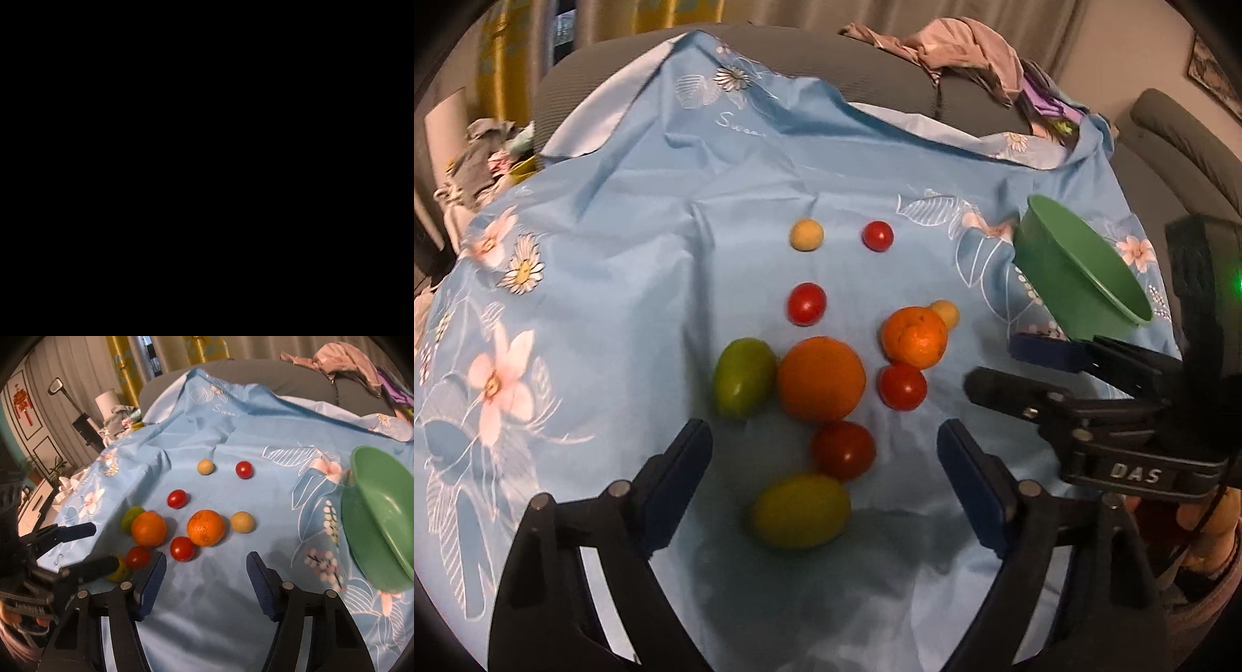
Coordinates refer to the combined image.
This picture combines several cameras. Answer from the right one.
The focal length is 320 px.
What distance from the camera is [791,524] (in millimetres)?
112

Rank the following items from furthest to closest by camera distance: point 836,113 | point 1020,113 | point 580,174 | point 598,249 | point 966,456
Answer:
1. point 1020,113
2. point 836,113
3. point 580,174
4. point 598,249
5. point 966,456

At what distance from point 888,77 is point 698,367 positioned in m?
0.60

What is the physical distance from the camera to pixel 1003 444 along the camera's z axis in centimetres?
17.9

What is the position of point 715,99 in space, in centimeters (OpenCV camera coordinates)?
(-17.5, -37.0, 36.4)

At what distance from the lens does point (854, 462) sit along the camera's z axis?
0.14m

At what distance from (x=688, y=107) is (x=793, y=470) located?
19.15 inches

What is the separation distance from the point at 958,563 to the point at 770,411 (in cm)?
12.9

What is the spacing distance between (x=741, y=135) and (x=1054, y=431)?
1.643ft

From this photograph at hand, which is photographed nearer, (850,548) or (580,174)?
(850,548)

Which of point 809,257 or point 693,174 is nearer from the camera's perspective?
point 809,257

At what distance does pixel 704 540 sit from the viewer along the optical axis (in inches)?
4.16

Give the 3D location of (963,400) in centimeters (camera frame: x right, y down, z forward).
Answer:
(9.1, 4.2, 19.7)

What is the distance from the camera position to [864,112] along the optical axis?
43.3 cm

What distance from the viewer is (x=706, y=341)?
180mm

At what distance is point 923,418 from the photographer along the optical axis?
18.5cm

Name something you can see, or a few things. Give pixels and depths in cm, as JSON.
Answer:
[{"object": "green tomato", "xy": [744, 375], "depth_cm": 14.9}, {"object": "yellow-green tomato", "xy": [801, 510], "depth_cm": 11.6}, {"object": "blue floral cloth", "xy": [631, 217], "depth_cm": 20.9}]

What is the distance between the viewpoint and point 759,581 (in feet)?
0.33
